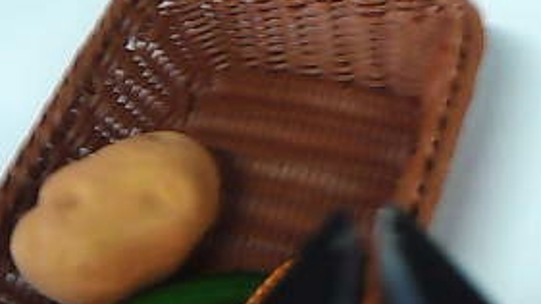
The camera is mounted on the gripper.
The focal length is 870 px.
Prompt: distance camera the tan potato @ 120,214
A rough figure will do. Spell it out.
Response: Three hundred sixty-two millimetres.

Prompt: is the tan potato @ 120,214 over 100 millimetres wide
Reply YES or NO.
Response: NO.

Prompt: Checking: how far is the basket @ 322,79 from my camera right now? A rough figure will do. Spell it out.
Response: Four hundred sixty-six millimetres.

